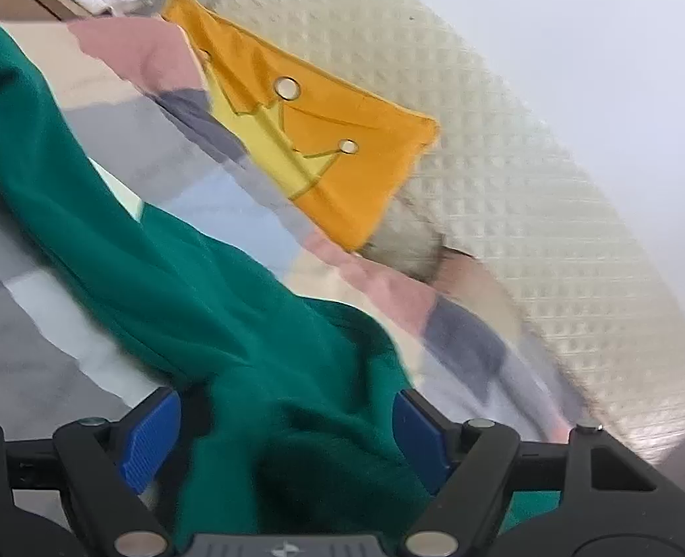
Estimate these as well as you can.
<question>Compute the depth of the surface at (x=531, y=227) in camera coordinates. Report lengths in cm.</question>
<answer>About 111.7 cm.</answer>
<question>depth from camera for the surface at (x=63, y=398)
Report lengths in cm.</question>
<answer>About 24.3 cm.</answer>
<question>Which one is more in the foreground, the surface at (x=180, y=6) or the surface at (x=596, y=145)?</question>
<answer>The surface at (x=180, y=6).</answer>
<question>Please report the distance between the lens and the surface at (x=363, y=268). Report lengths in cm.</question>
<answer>About 82.6 cm.</answer>
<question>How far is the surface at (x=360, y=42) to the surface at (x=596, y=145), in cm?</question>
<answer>About 64.4 cm.</answer>
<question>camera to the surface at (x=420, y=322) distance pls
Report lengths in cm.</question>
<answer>About 81.6 cm.</answer>
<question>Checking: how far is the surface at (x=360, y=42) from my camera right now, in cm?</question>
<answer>About 103.2 cm.</answer>
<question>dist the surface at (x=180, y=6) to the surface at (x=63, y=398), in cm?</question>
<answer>About 95.7 cm.</answer>
